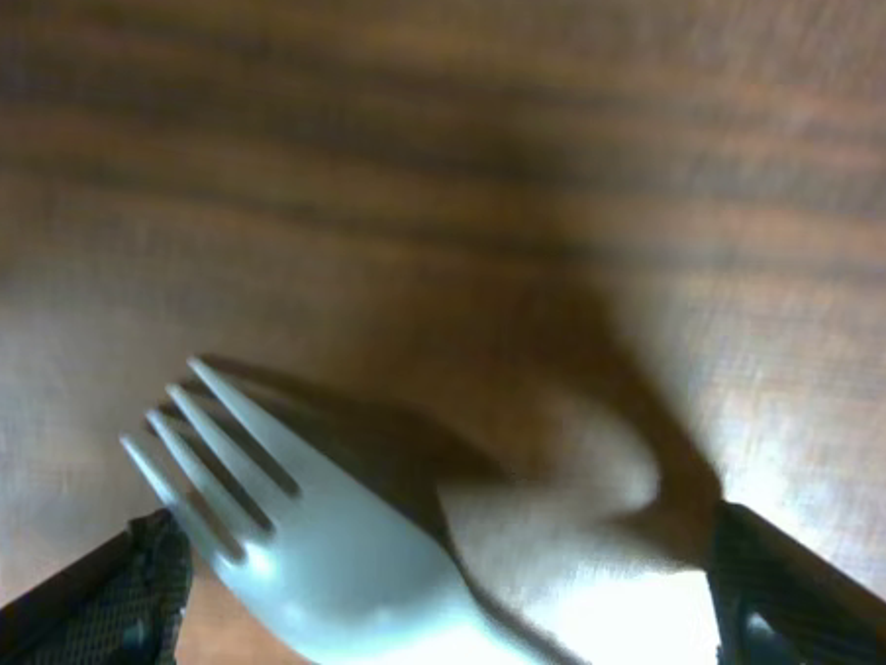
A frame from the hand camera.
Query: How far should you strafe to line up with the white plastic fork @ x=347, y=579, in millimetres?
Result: left by 13 millimetres
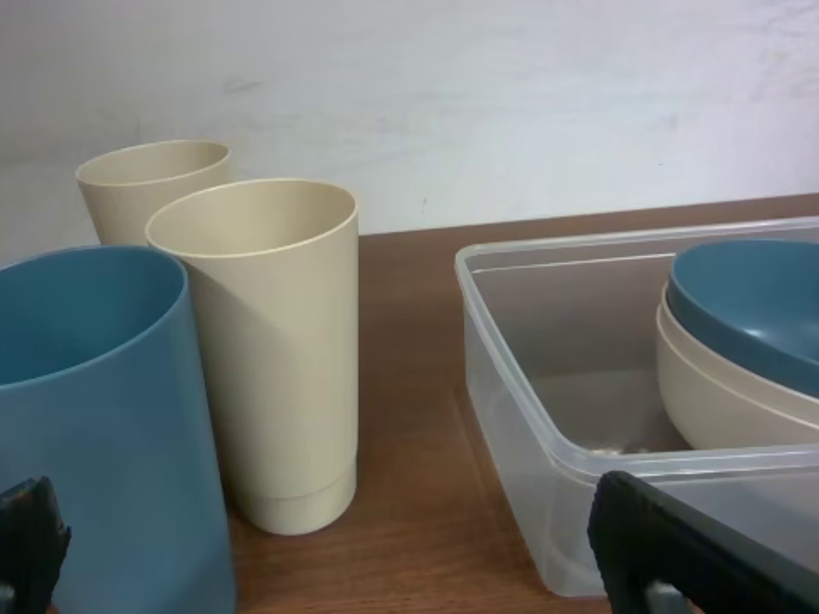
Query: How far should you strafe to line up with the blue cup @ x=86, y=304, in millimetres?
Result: left by 100 millimetres
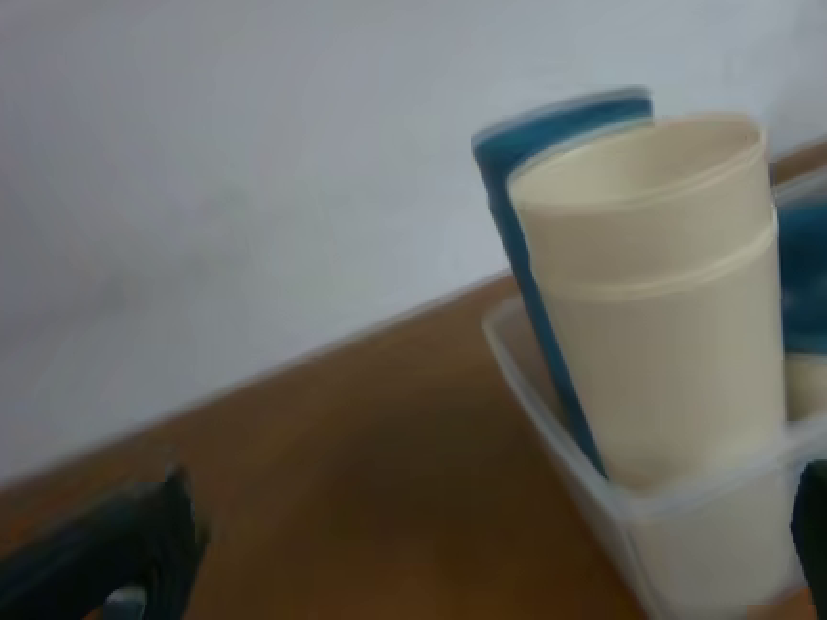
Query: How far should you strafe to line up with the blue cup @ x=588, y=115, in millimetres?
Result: right by 40 millimetres
